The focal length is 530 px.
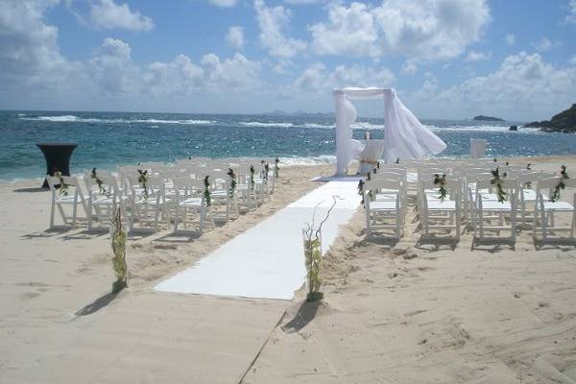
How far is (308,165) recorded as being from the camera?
26.6 metres

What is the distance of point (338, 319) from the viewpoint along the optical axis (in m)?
4.53

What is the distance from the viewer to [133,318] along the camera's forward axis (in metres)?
4.57

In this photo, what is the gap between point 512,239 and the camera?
23.8ft

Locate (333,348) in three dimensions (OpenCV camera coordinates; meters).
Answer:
(0.34, 1.18, 3.99)

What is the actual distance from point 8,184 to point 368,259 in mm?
14229

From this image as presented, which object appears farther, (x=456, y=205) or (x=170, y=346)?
(x=456, y=205)

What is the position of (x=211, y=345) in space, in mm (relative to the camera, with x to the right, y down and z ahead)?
(-582, 1167, 4035)

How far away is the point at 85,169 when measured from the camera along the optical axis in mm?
23094

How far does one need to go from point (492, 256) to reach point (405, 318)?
2.52 metres

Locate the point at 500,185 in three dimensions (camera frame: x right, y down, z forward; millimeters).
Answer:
(3058, -90, 7613)

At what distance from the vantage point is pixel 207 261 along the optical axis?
6.45 m

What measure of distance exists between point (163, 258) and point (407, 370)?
3.93 m

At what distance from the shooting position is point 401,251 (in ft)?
22.8

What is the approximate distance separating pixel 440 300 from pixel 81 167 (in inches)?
893

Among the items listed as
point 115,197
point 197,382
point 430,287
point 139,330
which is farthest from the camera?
point 115,197

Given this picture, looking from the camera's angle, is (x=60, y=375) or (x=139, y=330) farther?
(x=139, y=330)

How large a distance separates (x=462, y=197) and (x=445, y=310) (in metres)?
5.29

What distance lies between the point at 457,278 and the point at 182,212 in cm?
540

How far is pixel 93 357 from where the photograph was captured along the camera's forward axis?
386 centimetres

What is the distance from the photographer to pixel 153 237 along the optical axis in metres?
8.21

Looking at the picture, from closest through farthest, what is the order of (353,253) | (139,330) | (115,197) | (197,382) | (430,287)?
(197,382) → (139,330) → (430,287) → (353,253) → (115,197)

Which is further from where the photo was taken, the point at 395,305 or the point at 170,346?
the point at 395,305
